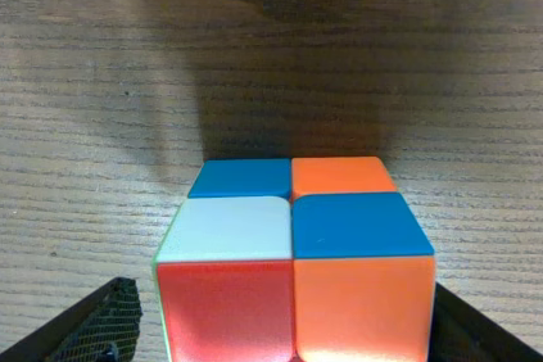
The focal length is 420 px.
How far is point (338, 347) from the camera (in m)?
0.077
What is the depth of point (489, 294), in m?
0.131
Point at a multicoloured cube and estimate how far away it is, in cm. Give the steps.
Location: (293, 263)
Edge pixels: (154, 270), (434, 270)
Apparent size = 434 − 154 = 280 px
Physical size ≈ 4.9 cm
Depth = focal length × physical size / apparent size = 420 × 4.9 / 280 = 7.3 cm
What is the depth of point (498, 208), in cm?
12.1
